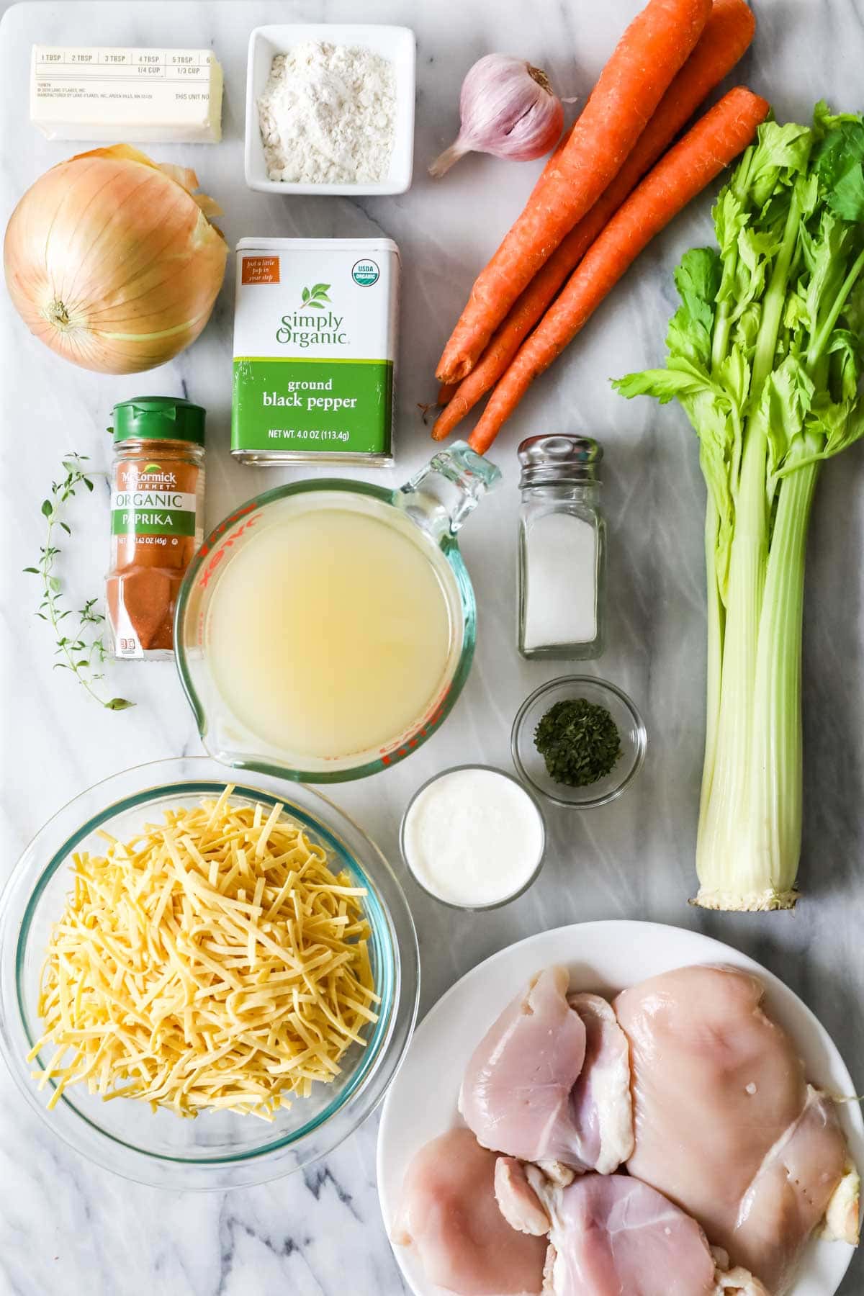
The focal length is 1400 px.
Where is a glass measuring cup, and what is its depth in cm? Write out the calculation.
Location: (399, 512)
Edge pixels: (207, 751), (477, 455)
Size in pixels = sqrt((477 - 207)^2 + (751 - 455)^2) = 401 px
Actual size ≈ 15.6 cm
Distance = focal length * actual size / size in pixels = 1400 * 15.6 / 401 = 54.5 cm
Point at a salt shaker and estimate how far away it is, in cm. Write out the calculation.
Location: (560, 547)
Edge pixels: (560, 435), (562, 656)
Size in pixels = sqrt((562 - 560)^2 + (656 - 435)^2) = 221 px
Actual size ≈ 9.3 cm
Distance = focal length * actual size / size in pixels = 1400 * 9.3 / 221 = 58.9 cm
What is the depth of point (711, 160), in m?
0.600
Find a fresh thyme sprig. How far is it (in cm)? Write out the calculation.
Location: (51, 607)
Edge pixels: (64, 459), (100, 705)
Size in pixels = sqrt((100 - 64)^2 + (705 - 459)^2) = 249 px
Actual size ≈ 11.1 cm
Distance = focal length * actual size / size in pixels = 1400 * 11.1 / 249 = 62.4 cm
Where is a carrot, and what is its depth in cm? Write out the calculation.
Location: (626, 244)
Edge pixels: (470, 446), (750, 91)
Size in pixels = sqrt((750 - 470)^2 + (446 - 91)^2) = 452 px
Actual size ≈ 19.6 cm
Distance = focal length * actual size / size in pixels = 1400 * 19.6 / 452 = 60.7 cm
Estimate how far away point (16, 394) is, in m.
0.633
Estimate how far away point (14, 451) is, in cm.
63.2
